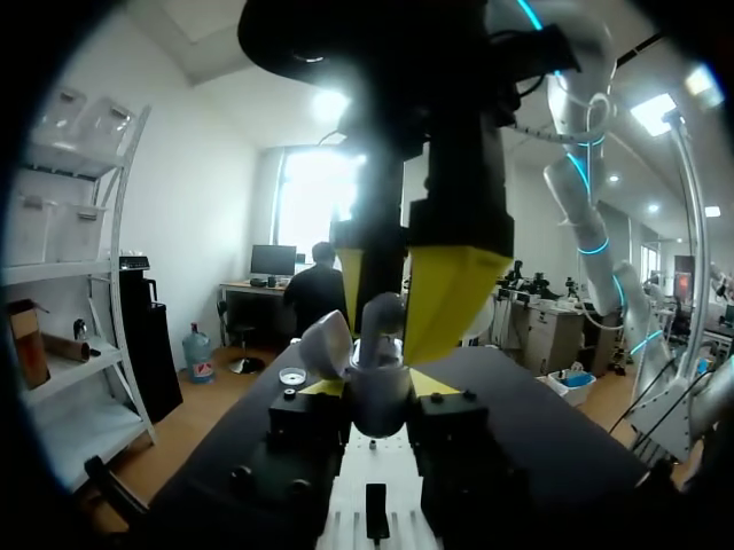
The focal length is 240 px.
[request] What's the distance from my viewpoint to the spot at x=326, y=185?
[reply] Roughly 109 inches from the viewpoint.
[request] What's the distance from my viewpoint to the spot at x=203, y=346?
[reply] Roughly 58 inches from the viewpoint.
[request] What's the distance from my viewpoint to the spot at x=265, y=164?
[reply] Roughly 108 inches from the viewpoint.
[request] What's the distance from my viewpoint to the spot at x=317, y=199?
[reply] Roughly 110 inches from the viewpoint.
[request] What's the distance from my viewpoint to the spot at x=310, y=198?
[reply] Roughly 110 inches from the viewpoint.
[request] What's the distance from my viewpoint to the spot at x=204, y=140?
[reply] Roughly 61 inches from the viewpoint.
